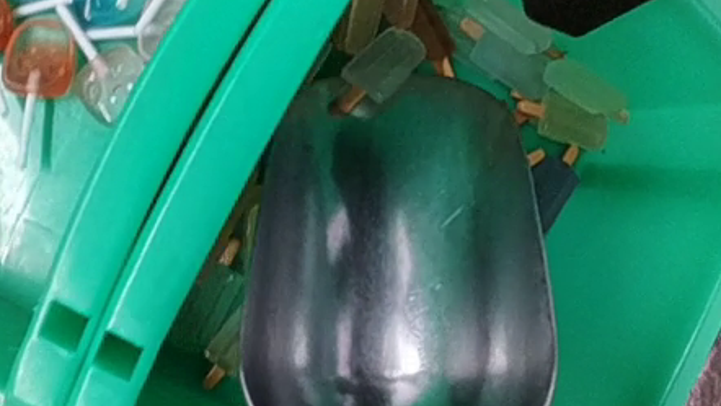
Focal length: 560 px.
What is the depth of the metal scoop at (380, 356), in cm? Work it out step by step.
True size: about 5.6 cm
Edge pixels: (243, 356), (555, 356)
Size in the image = 555 - 243 = 312 px
Depth = focal length * true size / size in the image = 560 * 5.6 / 312 = 10.1 cm
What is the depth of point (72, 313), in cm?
7.7
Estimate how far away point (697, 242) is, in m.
0.12
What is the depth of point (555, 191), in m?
0.18
